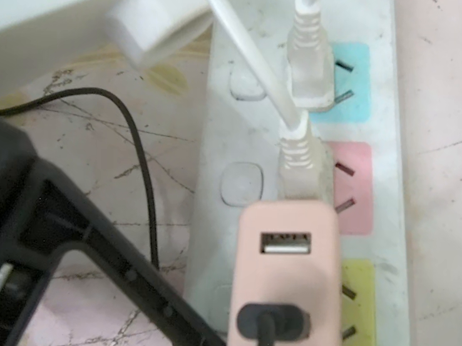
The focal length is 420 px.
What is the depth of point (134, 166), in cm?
19.7
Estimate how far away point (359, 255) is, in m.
0.150
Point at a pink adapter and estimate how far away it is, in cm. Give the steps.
Pixel: (287, 286)
Opposite edges: (232, 286), (340, 295)
Apparent size = sqrt((340 - 232)^2 + (295 - 286)^2) = 108 px
Real size: about 2.6 cm
Distance from the camera = focal length * real size / apparent size = 420 * 2.6 / 108 = 10.1 cm
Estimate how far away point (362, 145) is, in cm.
16.3
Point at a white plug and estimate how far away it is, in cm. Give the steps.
Pixel: (312, 59)
Opposite edges: (307, 3), (312, 111)
Apparent size = sqrt((312 - 307)^2 + (111 - 3)^2) = 108 px
Real size: about 3.8 cm
Distance from the camera = focal length * real size / apparent size = 420 * 3.8 / 108 = 14.8 cm
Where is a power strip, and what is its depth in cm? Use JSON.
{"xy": [362, 124], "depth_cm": 16.6}
